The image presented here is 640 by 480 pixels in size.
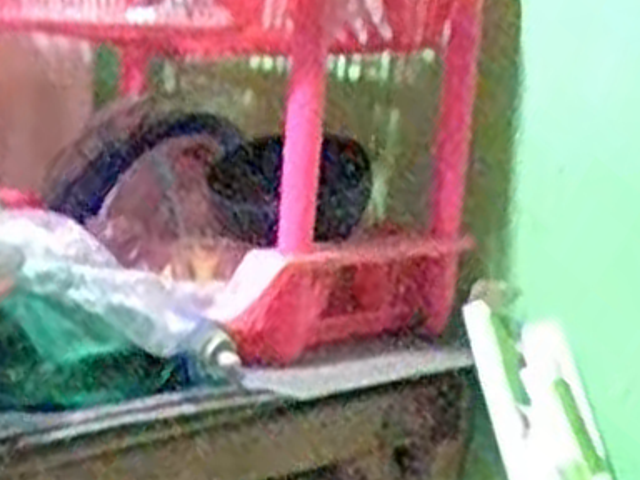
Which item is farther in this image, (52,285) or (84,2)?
(84,2)

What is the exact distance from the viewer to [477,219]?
122.3 centimetres

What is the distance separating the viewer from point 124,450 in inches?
35.57

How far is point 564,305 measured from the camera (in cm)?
118.7

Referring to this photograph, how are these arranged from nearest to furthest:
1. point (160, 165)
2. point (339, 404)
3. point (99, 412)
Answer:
point (99, 412), point (339, 404), point (160, 165)

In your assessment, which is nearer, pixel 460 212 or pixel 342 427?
pixel 342 427

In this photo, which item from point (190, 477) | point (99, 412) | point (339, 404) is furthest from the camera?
point (339, 404)

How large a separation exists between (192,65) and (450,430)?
46.4 centimetres

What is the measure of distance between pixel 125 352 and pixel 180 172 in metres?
0.292

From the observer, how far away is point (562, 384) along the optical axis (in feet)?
3.660

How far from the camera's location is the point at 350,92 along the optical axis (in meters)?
1.293

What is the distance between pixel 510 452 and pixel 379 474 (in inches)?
4.98

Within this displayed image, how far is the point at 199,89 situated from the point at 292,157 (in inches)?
15.09

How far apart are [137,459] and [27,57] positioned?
19.52 inches

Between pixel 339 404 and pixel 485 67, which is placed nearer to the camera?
pixel 339 404

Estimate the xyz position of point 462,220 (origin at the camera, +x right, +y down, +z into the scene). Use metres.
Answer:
(0.132, -0.018, 1.221)

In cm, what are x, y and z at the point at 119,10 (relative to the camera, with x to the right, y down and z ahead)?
(-17.8, -20.3, 115.9)

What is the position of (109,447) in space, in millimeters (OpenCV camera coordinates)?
(-146, 143, 890)

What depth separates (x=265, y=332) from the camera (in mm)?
1050

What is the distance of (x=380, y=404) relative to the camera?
1122 millimetres

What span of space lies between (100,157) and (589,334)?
0.516 metres

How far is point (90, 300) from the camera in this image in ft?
2.919

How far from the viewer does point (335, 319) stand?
1.170 meters
